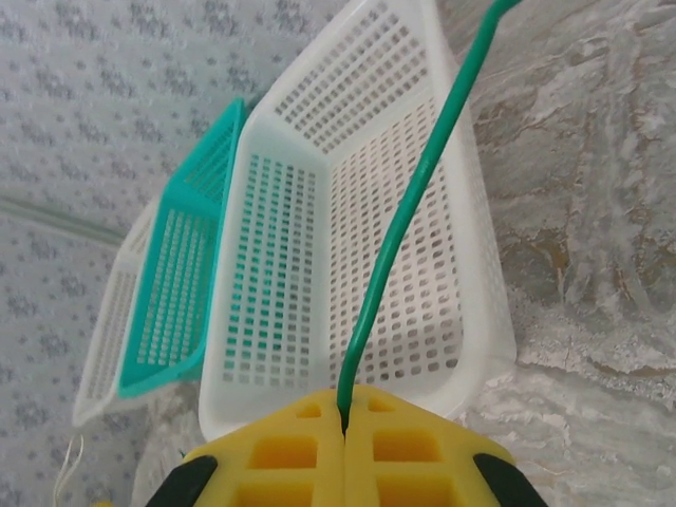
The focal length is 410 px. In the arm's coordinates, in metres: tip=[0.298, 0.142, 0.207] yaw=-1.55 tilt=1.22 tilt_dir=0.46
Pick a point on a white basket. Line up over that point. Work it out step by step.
White basket: pixel (332, 143)
Spot straight below the gripper: (642, 461)
Gap right in the image ≈ -0.178 m
Gap up in the image ≈ 0.341 m
Image right, in the arm's axes = (cos(yaw), sin(yaw)) = (cos(-1.55), sin(-1.55)) = (0.021, -1.000)
Image up, in the arm's axes = (-sin(yaw), cos(yaw)) = (1.000, 0.021)
Move = gap right × image right + gap up × image up = -0.178 × (0.021, -1.000) + 0.341 × (1.000, 0.021) = (0.337, 0.185) m
Goal = tip + move = (0.298, 0.142) + (0.337, 0.185) = (0.635, 0.327) m
Distance to move = √(0.337² + 0.185²) = 0.384 m
Lined up to begin with (within 0.02 m)? 0.384 ≥ 0.02, so no
